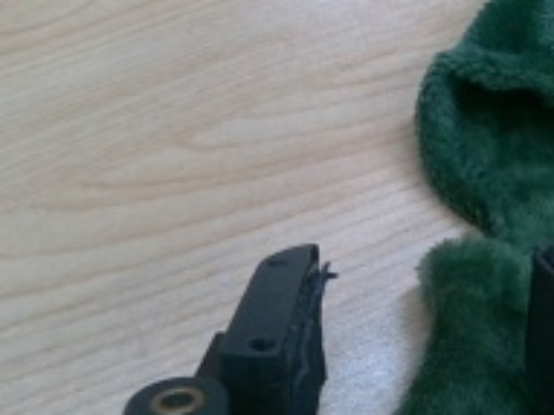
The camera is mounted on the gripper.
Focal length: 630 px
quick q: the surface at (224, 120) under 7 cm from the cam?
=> no
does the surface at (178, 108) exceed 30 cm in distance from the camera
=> no
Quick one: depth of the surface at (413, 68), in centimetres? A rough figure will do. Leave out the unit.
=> 15
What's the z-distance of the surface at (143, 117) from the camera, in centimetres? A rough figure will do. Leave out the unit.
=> 15
